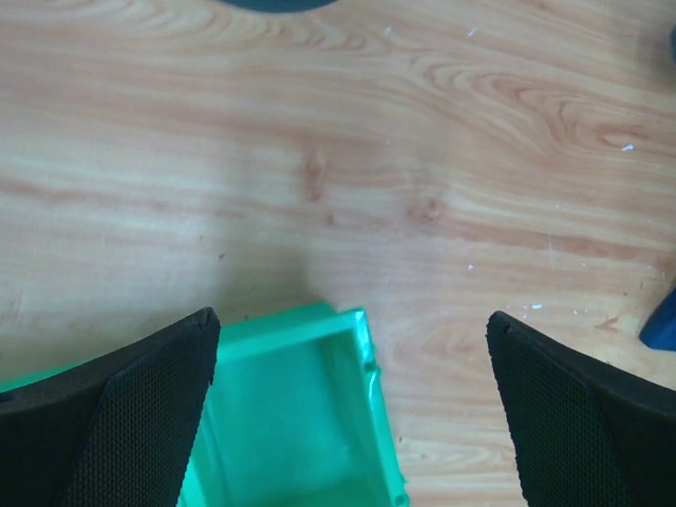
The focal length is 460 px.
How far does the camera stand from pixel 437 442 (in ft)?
1.191

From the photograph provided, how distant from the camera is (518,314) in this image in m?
0.365

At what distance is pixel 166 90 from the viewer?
0.972 feet

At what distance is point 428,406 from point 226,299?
0.178 m

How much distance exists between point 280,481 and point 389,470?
0.352 feet

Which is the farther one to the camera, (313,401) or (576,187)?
(576,187)

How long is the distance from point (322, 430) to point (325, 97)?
0.792 ft

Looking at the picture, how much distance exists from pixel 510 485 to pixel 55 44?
18.40 inches

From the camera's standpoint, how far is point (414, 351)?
350mm

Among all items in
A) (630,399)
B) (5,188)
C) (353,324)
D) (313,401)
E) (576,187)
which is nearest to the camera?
(630,399)

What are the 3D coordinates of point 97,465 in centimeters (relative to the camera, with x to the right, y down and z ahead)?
(-4.2, 3.7, 8.1)

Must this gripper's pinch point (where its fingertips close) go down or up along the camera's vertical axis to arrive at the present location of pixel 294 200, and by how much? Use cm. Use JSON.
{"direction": "up", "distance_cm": 5.7}

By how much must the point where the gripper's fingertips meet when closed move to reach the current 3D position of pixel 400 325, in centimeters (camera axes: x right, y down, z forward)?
(4.4, 3.5, 19.7)

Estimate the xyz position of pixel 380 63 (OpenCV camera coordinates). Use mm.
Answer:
(30, -134, 322)

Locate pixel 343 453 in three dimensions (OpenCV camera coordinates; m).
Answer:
(0.005, 0.153, 0.346)

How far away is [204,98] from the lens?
0.301 m

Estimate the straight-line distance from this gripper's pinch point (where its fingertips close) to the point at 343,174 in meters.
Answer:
0.192

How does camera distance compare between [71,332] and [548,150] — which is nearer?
[71,332]

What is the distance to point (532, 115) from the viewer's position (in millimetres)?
350

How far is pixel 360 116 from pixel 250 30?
0.301 ft

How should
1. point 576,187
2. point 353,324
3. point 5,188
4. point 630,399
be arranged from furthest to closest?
point 576,187 → point 5,188 → point 353,324 → point 630,399

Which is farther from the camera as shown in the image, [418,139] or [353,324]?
[418,139]

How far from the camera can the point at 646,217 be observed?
38.1 centimetres

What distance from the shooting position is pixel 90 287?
0.299 m

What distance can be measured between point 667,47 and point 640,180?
0.111 metres

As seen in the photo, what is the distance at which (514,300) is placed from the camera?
363 mm

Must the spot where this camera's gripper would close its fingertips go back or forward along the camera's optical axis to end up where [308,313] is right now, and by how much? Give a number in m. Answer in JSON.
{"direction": "forward", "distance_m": 0.157}
